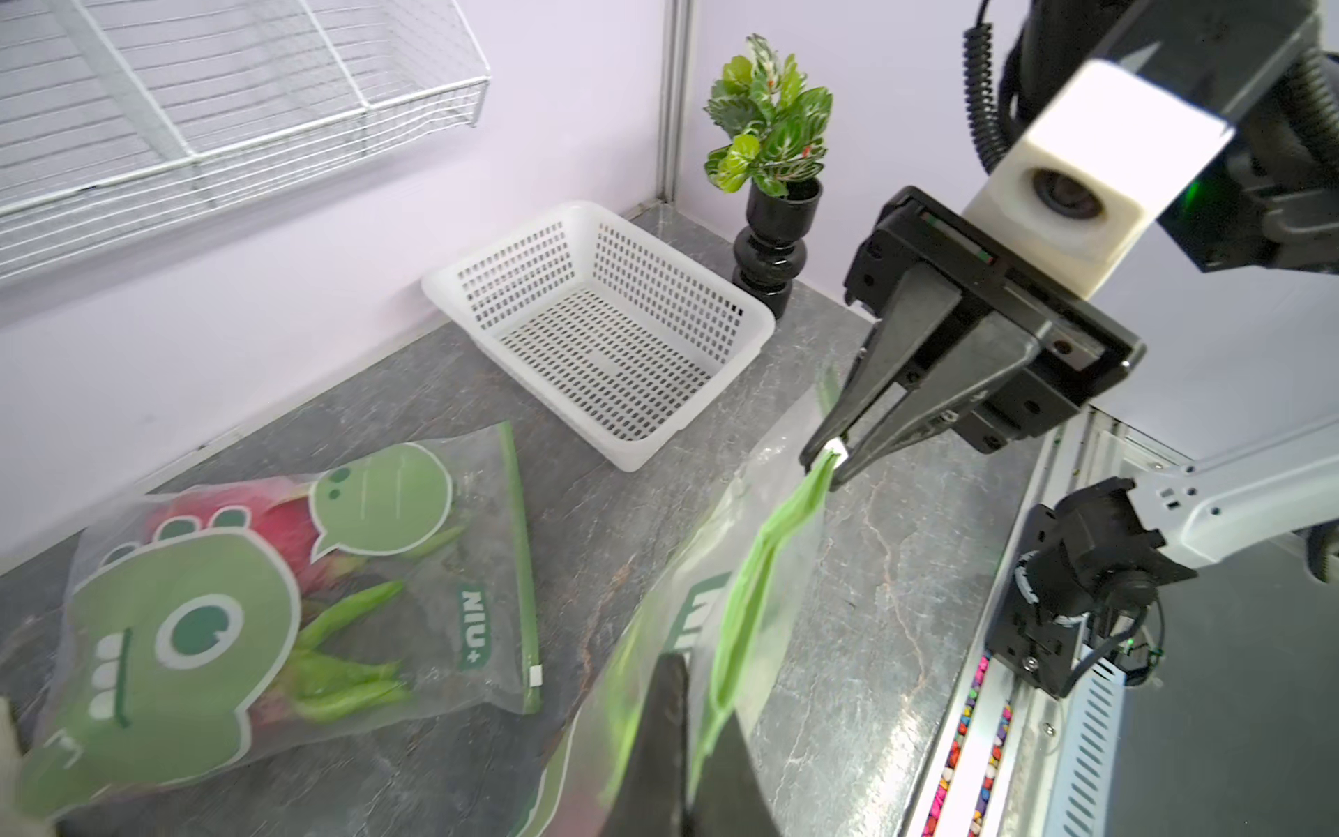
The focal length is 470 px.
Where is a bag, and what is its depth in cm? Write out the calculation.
Position in the image: (281, 612)
Edge pixels: (234, 483), (292, 745)
Span in pixels = √((292 − 234)² + (745 − 483)²) = 268 px
True span ≈ 19.4 cm
Depth = focal length × true span ÷ span in pixels = 470 × 19.4 ÷ 268 = 34.0 cm
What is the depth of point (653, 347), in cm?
64.7
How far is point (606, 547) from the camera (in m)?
0.48
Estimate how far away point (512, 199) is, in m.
0.69
